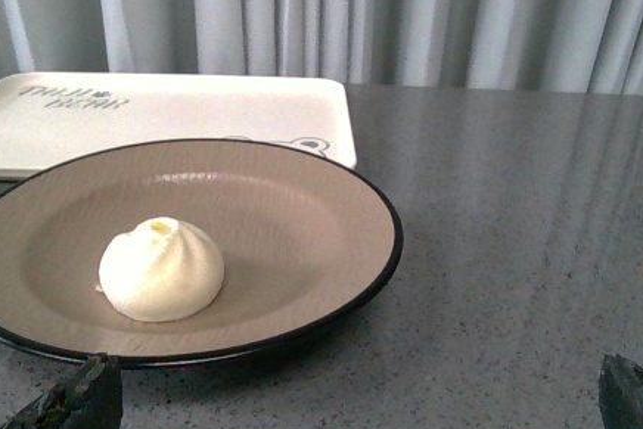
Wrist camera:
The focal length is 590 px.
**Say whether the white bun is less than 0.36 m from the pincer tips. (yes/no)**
yes

